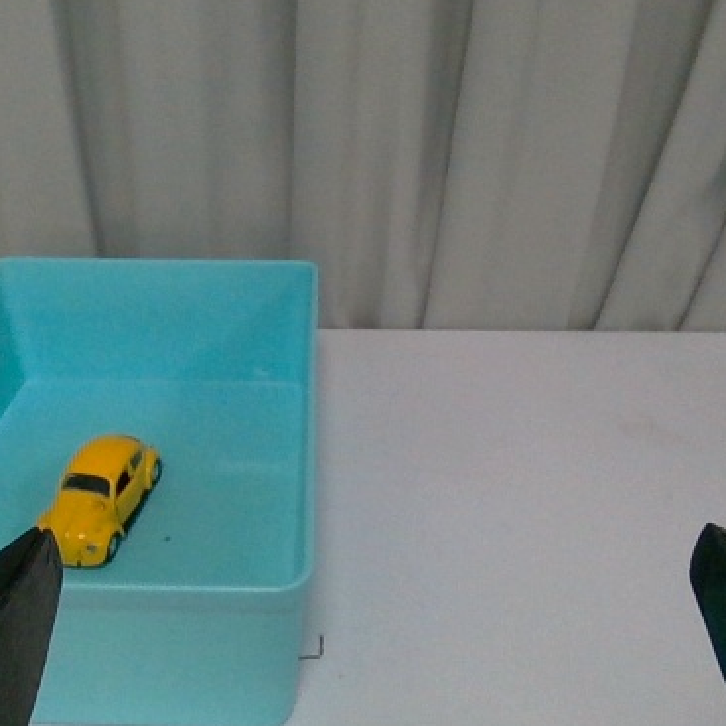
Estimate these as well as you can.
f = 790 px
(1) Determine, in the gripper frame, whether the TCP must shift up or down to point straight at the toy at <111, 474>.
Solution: Down
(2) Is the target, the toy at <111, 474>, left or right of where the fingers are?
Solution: left
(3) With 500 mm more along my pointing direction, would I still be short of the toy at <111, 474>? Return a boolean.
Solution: False
